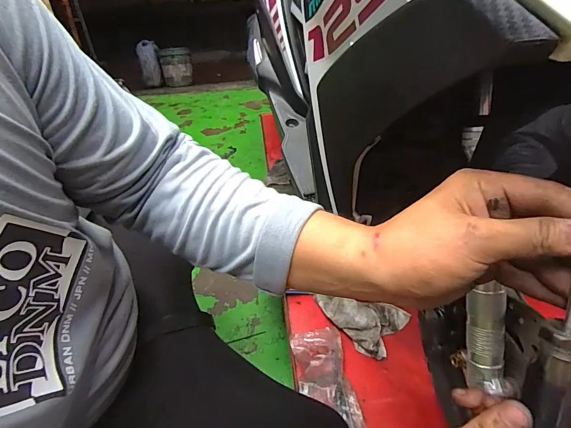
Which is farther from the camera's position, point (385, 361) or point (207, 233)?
point (385, 361)

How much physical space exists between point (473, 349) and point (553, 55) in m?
0.29

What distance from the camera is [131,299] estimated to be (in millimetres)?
395

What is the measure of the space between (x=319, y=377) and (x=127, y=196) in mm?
465

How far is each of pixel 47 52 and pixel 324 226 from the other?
21.9 centimetres

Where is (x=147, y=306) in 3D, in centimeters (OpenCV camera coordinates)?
(-19.3, 13.0, 49.2)

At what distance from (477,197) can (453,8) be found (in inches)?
4.28

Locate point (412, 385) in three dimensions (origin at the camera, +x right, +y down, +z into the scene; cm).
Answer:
(21.8, 29.5, 60.8)

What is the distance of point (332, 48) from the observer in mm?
410

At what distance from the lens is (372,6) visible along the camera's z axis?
0.974 feet

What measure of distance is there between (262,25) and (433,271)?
890 millimetres

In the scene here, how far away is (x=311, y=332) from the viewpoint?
0.67 m

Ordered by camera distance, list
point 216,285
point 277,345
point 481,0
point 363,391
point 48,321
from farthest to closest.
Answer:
1. point 216,285
2. point 277,345
3. point 363,391
4. point 48,321
5. point 481,0

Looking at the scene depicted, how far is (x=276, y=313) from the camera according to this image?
919 mm

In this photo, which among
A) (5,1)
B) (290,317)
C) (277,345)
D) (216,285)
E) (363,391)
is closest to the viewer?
(5,1)

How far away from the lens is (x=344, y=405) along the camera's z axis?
1.900 feet

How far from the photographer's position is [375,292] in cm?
24.6

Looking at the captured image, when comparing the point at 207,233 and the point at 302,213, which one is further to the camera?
the point at 207,233

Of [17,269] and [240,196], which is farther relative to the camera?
[240,196]

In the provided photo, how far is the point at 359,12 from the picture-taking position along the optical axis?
0.32 m

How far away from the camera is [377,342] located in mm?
660

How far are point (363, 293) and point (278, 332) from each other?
66.9cm

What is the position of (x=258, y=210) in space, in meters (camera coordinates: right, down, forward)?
(-0.021, -0.003, 0.283)
